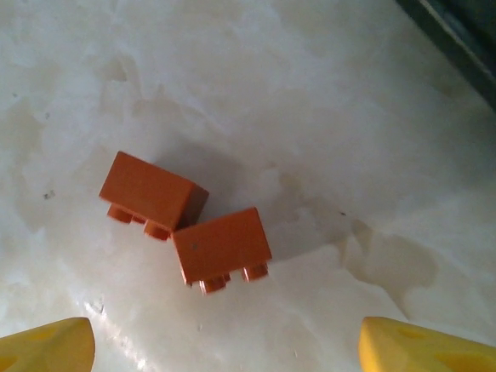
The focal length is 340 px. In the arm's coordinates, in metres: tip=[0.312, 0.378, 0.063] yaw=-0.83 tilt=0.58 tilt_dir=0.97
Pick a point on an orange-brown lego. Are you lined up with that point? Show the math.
Orange-brown lego: pixel (145, 195)
Going straight down, the gripper lands at: (242, 303)
Gap right in the image ≈ -0.032 m
Gap up in the image ≈ 0.042 m
Image right, in the arm's axes = (cos(yaw), sin(yaw)) = (cos(-0.83), sin(-0.83)) = (0.675, -0.738)
Image up, in the arm's axes = (-sin(yaw), cos(yaw)) = (0.738, 0.675)
Move = gap right × image right + gap up × image up = -0.032 × (0.675, -0.738) + 0.042 × (0.738, 0.675) = (0.009, 0.052) m
New position = tip + move = (0.312, 0.378) + (0.009, 0.052) = (0.321, 0.430) m
Distance to move = √(0.009² + 0.052²) = 0.053 m
Lined up (within 0.02 m)? 0.053 ≥ 0.02, so no
